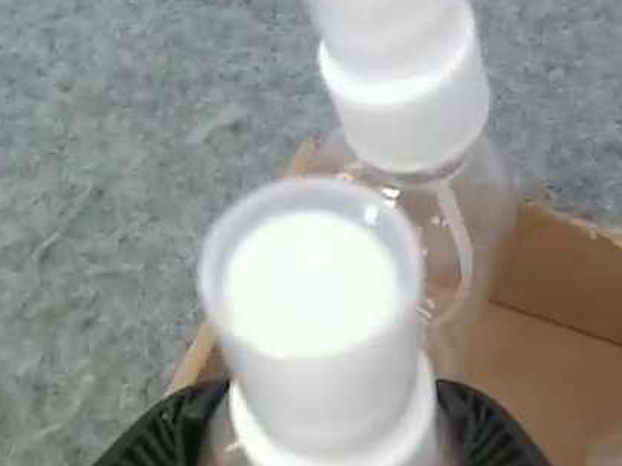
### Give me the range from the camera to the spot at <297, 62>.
0.359m

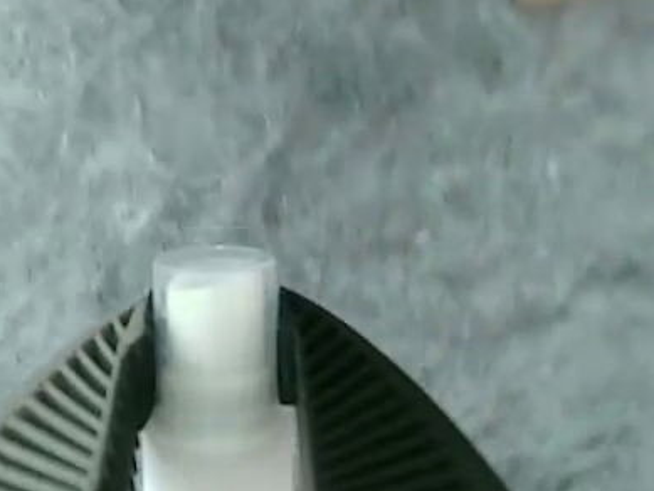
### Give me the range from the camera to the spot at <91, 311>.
0.175m

